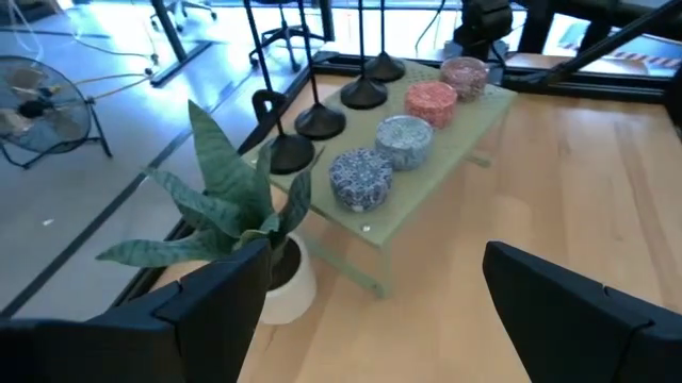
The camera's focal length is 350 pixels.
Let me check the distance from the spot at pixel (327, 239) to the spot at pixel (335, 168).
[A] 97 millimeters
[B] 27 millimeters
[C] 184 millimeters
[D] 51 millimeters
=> C
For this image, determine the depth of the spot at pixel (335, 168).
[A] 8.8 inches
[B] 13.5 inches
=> B
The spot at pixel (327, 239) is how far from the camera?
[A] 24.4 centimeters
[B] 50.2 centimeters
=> B
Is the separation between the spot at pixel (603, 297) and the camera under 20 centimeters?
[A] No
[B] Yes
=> B
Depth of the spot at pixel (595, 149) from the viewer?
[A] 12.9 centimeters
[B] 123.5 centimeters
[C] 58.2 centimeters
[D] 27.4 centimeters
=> C
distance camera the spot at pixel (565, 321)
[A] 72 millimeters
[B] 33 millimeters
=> A
